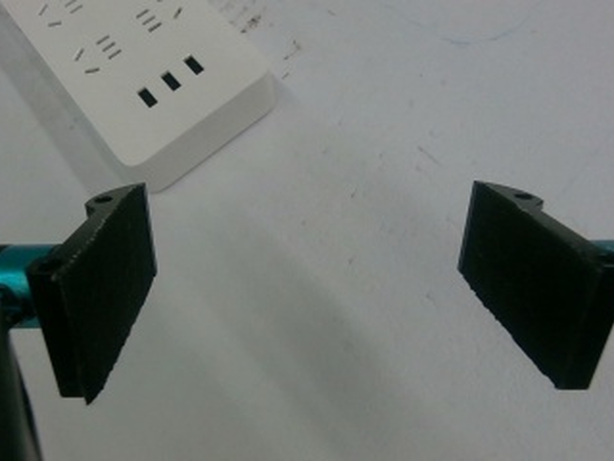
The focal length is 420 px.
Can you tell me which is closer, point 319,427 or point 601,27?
point 319,427

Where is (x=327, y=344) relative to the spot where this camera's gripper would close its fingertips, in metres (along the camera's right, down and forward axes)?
(0.009, 0.044, 0.072)

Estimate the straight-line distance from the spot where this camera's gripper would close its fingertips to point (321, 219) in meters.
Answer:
0.092

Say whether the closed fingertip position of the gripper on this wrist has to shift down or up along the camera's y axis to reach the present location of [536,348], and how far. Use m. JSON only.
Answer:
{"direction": "down", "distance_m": 0.018}

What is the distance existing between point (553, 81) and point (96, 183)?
0.807 feet

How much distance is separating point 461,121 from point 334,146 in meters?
0.066

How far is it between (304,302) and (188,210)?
7.4 cm

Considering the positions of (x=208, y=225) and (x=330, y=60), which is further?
(x=330, y=60)

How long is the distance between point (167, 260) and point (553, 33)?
0.785 feet

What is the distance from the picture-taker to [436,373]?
18.0 cm

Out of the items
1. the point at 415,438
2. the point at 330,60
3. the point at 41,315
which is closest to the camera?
the point at 41,315

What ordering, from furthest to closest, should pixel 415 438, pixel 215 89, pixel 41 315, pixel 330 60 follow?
pixel 330 60 > pixel 215 89 > pixel 415 438 > pixel 41 315

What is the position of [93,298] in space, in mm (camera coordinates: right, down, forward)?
(-42, 13, 78)

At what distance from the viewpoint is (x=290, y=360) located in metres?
0.182

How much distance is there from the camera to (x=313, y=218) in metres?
0.204

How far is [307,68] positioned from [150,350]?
0.169 m

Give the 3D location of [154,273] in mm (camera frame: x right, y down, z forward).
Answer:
(-45, 13, 119)

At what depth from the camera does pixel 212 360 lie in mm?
183

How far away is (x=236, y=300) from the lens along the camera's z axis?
7.53 inches

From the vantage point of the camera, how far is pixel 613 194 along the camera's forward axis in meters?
0.206

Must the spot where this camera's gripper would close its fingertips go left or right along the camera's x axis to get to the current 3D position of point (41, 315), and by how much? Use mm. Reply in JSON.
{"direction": "left", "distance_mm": 46}

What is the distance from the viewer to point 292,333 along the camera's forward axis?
18.6cm

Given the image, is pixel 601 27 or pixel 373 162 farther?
pixel 601 27

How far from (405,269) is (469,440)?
7.3 centimetres

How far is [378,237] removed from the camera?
0.659ft

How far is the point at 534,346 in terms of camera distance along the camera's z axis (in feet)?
0.294

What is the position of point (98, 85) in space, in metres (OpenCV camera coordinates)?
(-0.103, -0.072, 0.198)
